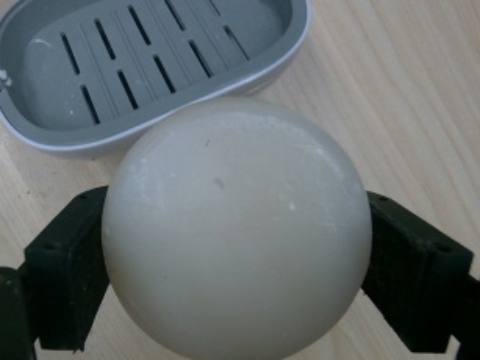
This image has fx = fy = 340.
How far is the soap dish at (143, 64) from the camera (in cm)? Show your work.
Physical span ≈ 10.3 cm
Edge pixels: (8, 75), (266, 75)
Span in the image = 266 − 8 = 258 px
Depth = focal length × physical span ÷ span in the image = 340 × 10.3 ÷ 258 = 13.6 cm
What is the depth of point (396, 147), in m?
0.193
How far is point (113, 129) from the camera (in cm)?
12.0
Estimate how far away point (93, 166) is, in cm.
17.9
